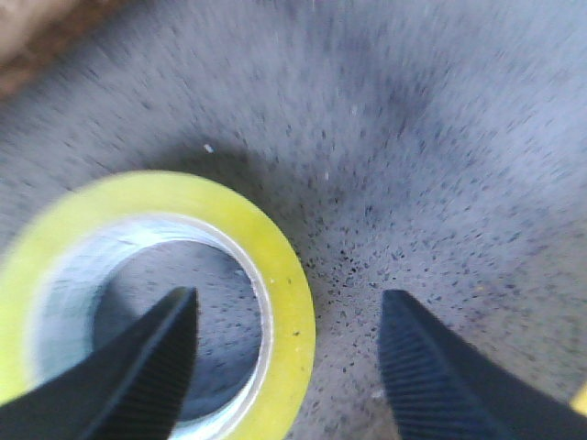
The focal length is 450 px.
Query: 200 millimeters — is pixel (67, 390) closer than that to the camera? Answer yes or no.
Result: Yes
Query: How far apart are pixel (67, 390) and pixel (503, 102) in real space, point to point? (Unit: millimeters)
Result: 225 millimeters
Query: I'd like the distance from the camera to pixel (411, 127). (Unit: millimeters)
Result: 224 millimeters
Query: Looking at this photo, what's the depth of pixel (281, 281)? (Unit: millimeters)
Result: 170 millimeters
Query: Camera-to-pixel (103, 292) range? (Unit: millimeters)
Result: 205 millimeters
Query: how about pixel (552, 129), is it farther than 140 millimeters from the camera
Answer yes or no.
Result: Yes
